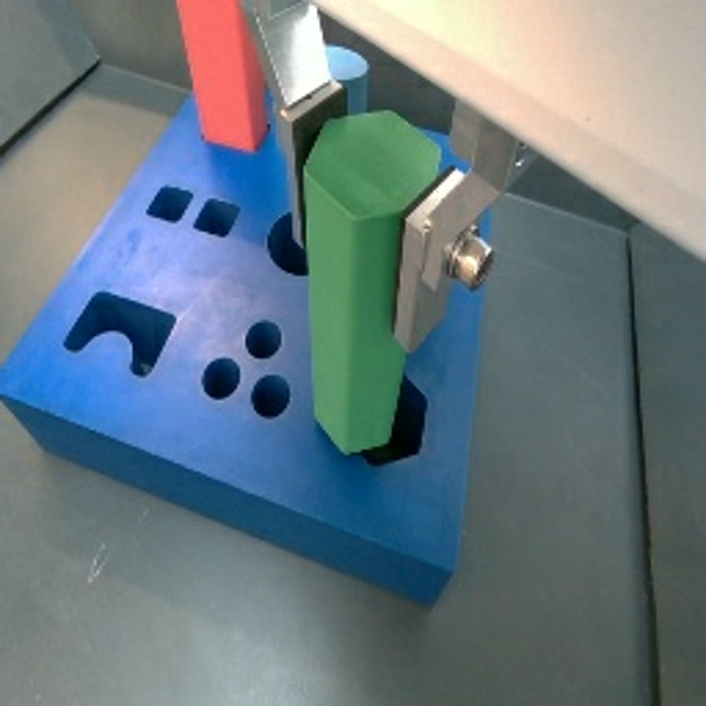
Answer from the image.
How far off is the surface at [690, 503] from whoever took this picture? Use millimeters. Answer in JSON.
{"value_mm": 222}
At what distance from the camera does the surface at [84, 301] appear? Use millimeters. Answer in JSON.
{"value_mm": 232}
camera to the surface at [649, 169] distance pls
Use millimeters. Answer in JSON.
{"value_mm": 60}
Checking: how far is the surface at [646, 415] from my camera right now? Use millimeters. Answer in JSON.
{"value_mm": 261}
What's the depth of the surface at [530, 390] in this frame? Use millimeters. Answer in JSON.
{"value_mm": 276}
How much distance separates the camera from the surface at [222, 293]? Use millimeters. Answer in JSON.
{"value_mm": 238}
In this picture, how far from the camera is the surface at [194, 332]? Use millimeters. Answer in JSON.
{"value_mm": 225}
